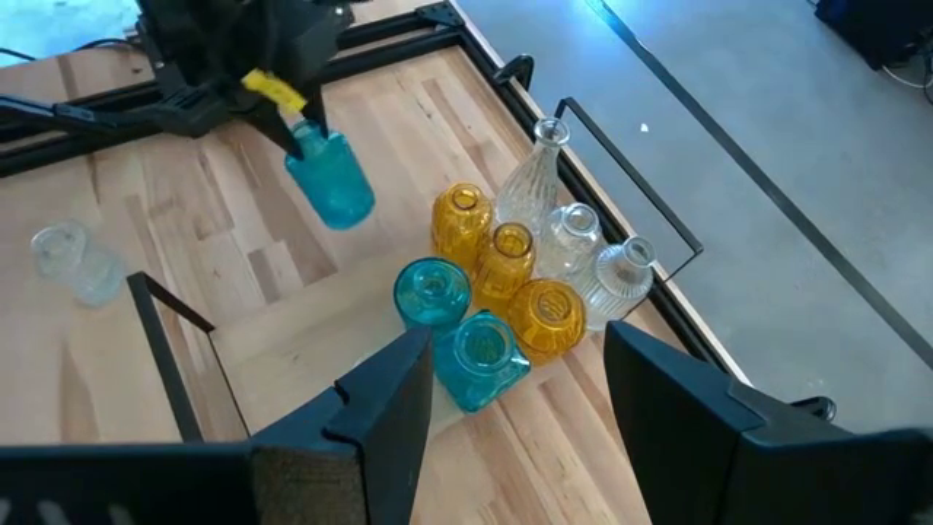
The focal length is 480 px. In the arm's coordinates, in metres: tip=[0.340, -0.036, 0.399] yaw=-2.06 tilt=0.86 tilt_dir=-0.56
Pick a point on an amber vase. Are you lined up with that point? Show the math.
Amber vase: pixel (500, 274)
Spot straight below the gripper: (453, 478)
Offset right in the image ≈ 0.034 m
Offset up in the image ≈ 0.162 m
Image right, in the arm's axes = (cos(yaw), sin(yaw)) = (cos(-2.06), sin(-2.06)) = (-0.470, -0.883)
Image up, in the arm's axes = (-sin(yaw), cos(yaw)) = (0.883, -0.470)
Move = offset right × image right + offset up × image up = 0.034 × (-0.470, -0.883) + 0.162 × (0.883, -0.470) = (0.127, -0.106) m
Goal = tip + move = (0.340, -0.036) + (0.127, -0.106) = (0.467, -0.142) m
Length of the move = √(0.127² + (-0.106)²) = 0.165 m
Lined up (within 0.02 m)? 0.165 ≥ 0.02, so no
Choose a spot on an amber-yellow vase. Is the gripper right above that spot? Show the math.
Amber-yellow vase: pixel (545, 315)
Spot straight below the gripper: (453, 478)
Offset right in the image ≈ 0.070 m
Offset up in the image ≈ 0.119 m
Image right, in the arm's axes = (cos(yaw), sin(yaw)) = (cos(-2.06), sin(-2.06)) = (-0.470, -0.883)
Image up, in the arm's axes = (-sin(yaw), cos(yaw)) = (0.883, -0.470)
Move = offset right × image right + offset up × image up = 0.070 × (-0.470, -0.883) + 0.119 × (0.883, -0.470) = (0.072, -0.118) m
Goal = tip + move = (0.340, -0.036) + (0.072, -0.118) = (0.412, -0.154) m
Length of the move = √(0.072² + (-0.118)²) = 0.138 m
Lined up (within 0.02 m)? 0.138 ≥ 0.02, so no
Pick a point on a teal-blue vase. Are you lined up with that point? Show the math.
Teal-blue vase: pixel (328, 175)
Spot straight below the gripper: (453, 478)
Offset right in the image ≈ -0.130 m
Offset up in the image ≈ 0.251 m
Image right, in the arm's axes = (cos(yaw), sin(yaw)) = (cos(-2.06), sin(-2.06)) = (-0.470, -0.883)
Image up, in the arm's axes = (-sin(yaw), cos(yaw)) = (0.883, -0.470)
Move = offset right × image right + offset up × image up = -0.130 × (-0.470, -0.883) + 0.251 × (0.883, -0.470) = (0.283, -0.003) m
Goal = tip + move = (0.340, -0.036) + (0.283, -0.003) = (0.623, -0.039) m
Length of the move = √(0.283² + (-0.003)²) = 0.283 m
Lined up (within 0.02 m)? 0.283 ≥ 0.02, so no
